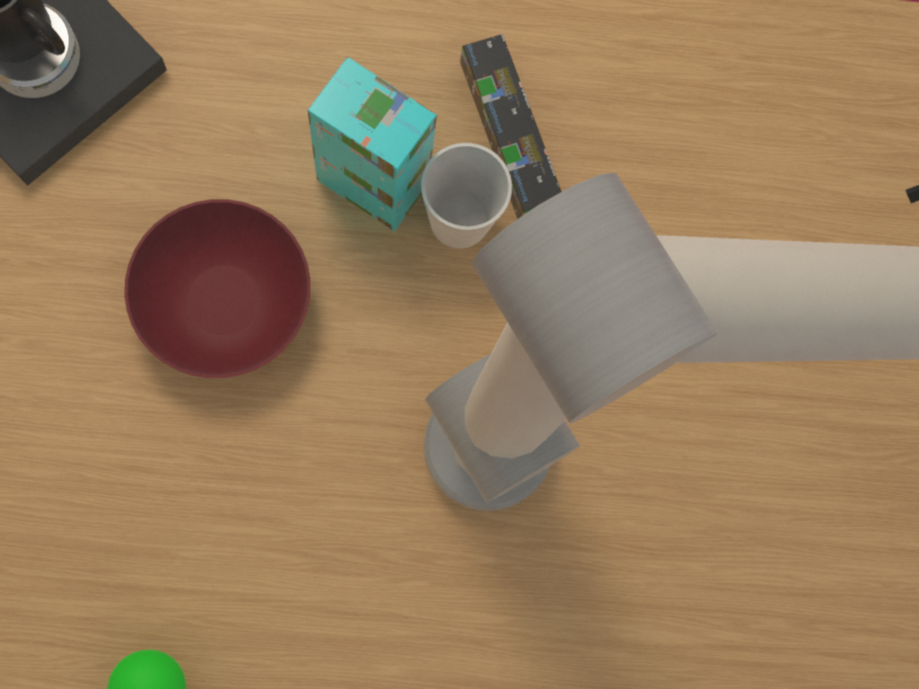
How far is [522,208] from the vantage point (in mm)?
1265

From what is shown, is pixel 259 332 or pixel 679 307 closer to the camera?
pixel 679 307

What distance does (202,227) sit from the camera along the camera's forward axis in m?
1.26

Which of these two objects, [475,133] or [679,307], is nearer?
[679,307]

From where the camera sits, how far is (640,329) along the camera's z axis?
2.148ft

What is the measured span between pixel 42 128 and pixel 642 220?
76.3cm

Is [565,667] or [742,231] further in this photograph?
[742,231]

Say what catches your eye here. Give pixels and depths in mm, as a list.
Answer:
- box (371, 143): 1119 mm
- mug (26, 30): 1192 mm

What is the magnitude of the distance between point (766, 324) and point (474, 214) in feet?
2.00

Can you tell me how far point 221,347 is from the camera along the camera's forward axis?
49.40 inches

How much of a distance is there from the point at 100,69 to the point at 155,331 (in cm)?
26.0

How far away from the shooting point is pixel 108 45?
50.45 inches

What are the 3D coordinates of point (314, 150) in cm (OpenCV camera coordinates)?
(-13.0, -17.5, 121.3)

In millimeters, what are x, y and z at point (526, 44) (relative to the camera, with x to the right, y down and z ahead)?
(67, -299, 1341)

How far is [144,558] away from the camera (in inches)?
47.96

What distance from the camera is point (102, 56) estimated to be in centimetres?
127.9

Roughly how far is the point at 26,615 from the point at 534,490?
1.534ft

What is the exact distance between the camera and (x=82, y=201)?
4.204 ft
